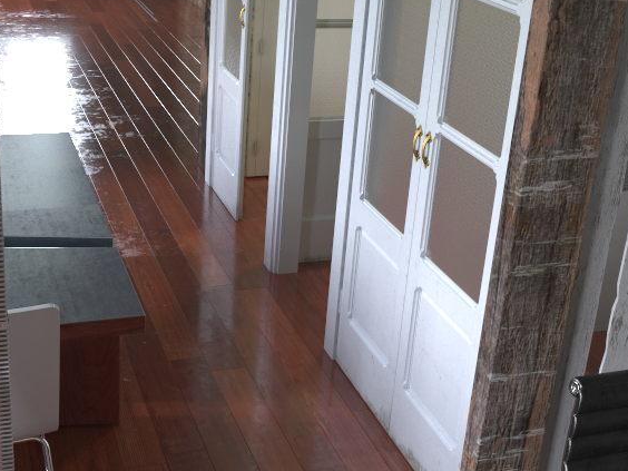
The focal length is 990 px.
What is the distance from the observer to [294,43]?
166 inches

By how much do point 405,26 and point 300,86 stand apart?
1.18 metres

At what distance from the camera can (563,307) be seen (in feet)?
7.45

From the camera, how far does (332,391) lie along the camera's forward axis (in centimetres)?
377

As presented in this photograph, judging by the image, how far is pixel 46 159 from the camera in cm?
395

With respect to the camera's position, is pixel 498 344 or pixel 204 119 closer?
pixel 498 344

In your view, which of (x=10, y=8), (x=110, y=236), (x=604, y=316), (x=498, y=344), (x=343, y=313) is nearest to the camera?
(x=498, y=344)

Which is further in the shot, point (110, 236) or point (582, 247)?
point (110, 236)

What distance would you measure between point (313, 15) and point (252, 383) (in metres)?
1.58

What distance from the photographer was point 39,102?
6881 mm

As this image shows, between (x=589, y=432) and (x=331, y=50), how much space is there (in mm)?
2733

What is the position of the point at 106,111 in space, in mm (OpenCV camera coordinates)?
(-1448, -862, 6802)

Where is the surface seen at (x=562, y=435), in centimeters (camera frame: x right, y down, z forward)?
(62, 50, 249)

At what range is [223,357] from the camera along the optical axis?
393 centimetres

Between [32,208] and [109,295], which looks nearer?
[109,295]

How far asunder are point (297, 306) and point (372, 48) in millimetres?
1392

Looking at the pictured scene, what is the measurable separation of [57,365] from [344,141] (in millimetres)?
1599

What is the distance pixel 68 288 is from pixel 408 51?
4.29 ft

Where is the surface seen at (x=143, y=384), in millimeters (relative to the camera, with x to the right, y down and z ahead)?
(-643, 560, 3704)

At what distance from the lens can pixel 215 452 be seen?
336cm

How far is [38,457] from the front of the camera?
3259mm

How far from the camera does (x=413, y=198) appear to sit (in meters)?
3.20

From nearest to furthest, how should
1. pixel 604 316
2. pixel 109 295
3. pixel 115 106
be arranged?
pixel 109 295
pixel 604 316
pixel 115 106
